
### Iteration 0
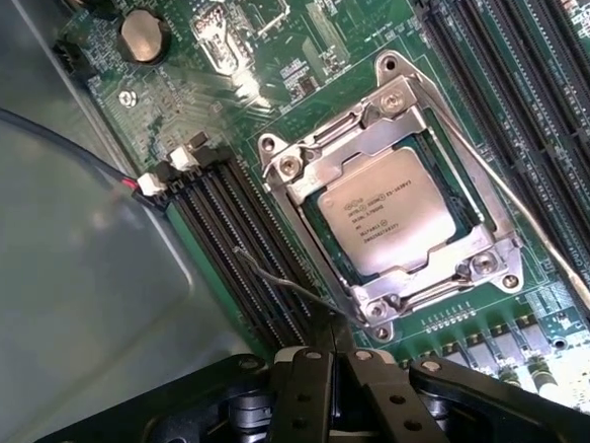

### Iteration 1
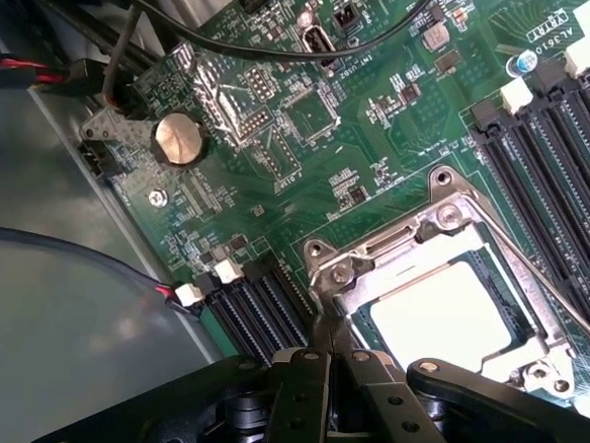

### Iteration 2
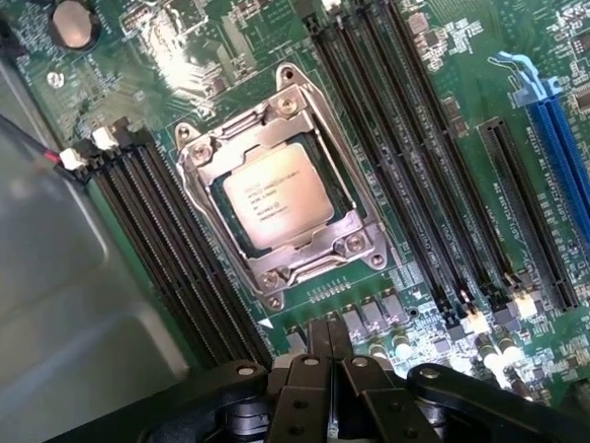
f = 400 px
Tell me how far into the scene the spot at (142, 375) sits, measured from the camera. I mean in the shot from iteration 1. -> 5.6 inches
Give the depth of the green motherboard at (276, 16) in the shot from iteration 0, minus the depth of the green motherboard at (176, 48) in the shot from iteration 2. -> -1.2 inches
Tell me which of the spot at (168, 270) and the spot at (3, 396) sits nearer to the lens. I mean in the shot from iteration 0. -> The spot at (3, 396)
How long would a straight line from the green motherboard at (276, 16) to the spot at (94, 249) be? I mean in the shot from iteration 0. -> 4.5 inches
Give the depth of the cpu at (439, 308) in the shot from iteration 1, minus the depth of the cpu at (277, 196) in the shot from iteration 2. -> -1.3 inches
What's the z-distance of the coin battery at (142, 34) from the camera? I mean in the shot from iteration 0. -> 6.6 inches
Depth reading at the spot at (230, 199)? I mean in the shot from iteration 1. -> 6.6 inches
